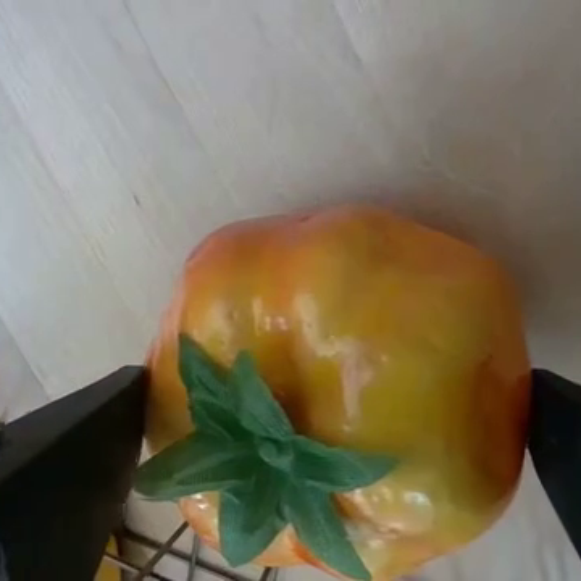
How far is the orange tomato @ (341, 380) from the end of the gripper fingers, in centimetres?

2.7

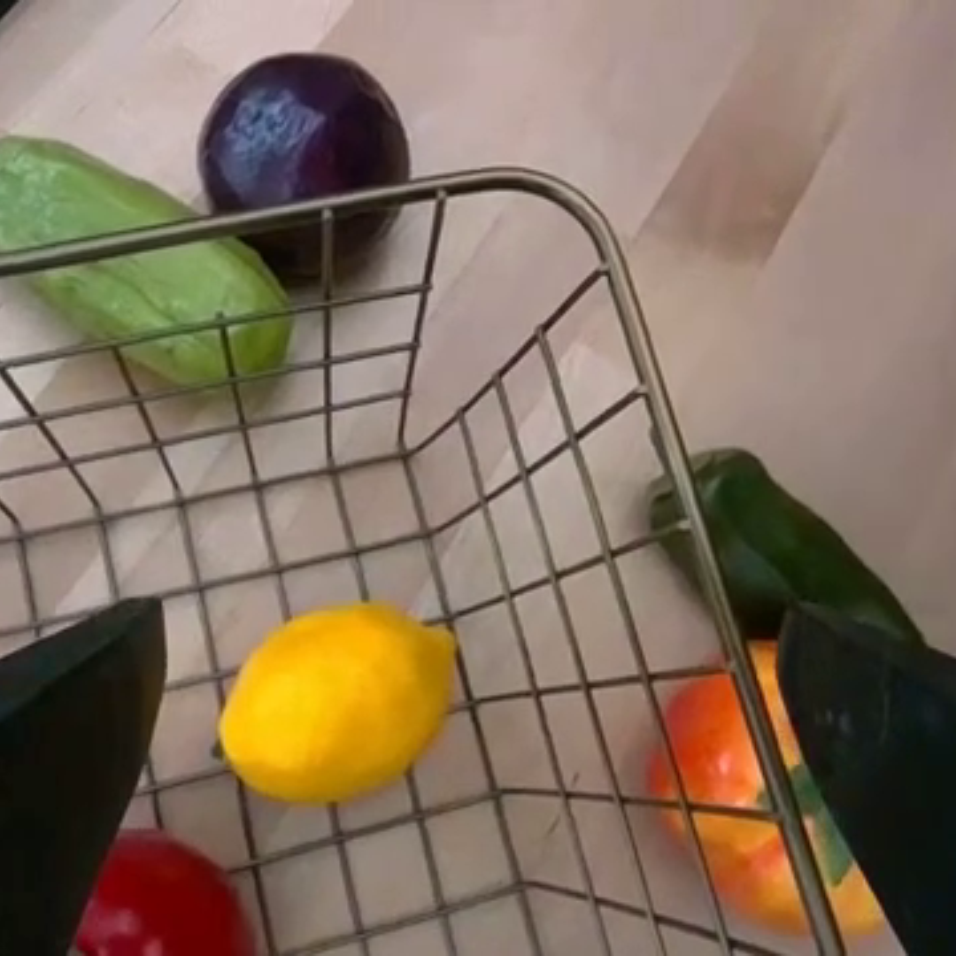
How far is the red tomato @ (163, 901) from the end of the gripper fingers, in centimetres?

15.2

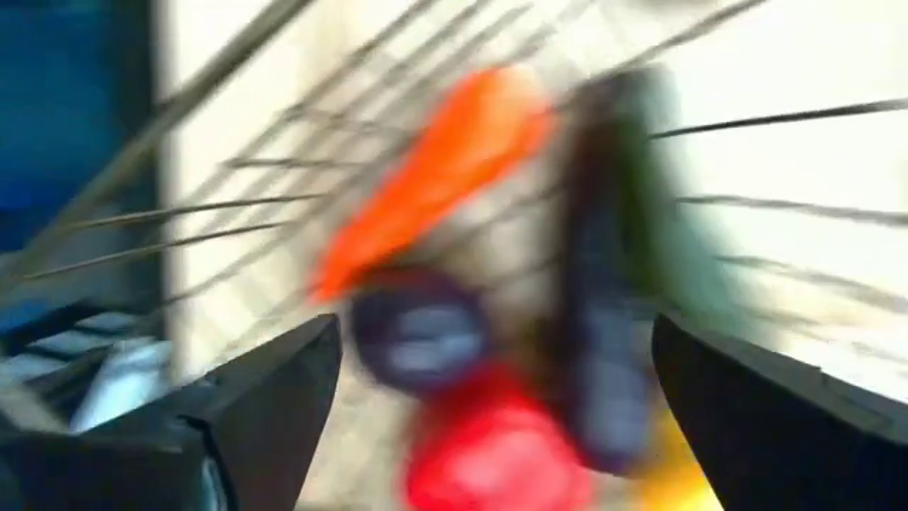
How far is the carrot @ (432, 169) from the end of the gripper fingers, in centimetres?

9.5

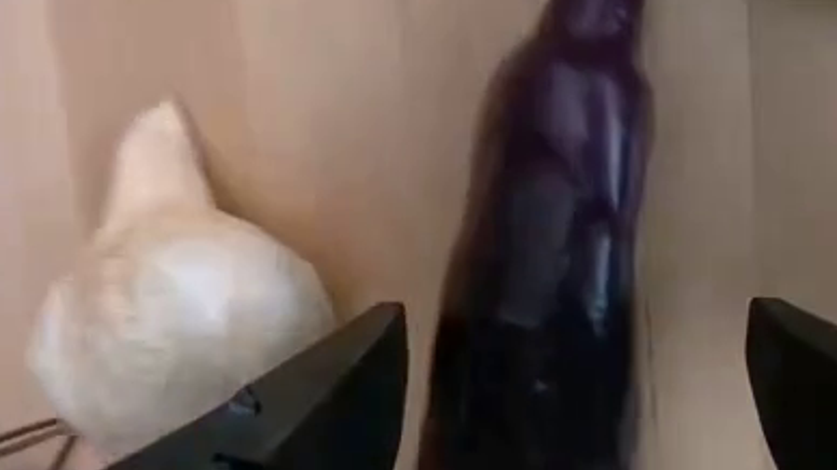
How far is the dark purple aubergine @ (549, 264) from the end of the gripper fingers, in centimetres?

1.7

